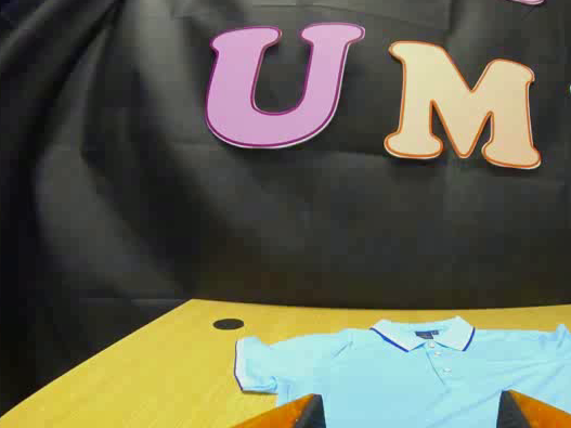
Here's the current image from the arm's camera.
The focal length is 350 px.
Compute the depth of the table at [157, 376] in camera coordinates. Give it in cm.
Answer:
Roughly 36.6 cm.
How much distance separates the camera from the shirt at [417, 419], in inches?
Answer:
The depth is 9.8 in.
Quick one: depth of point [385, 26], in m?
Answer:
Roughly 0.640 m.
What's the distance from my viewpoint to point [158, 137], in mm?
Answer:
Roughly 701 mm.
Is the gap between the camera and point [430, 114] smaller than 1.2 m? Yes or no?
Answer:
Yes.
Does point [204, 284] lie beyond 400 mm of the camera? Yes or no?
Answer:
Yes.
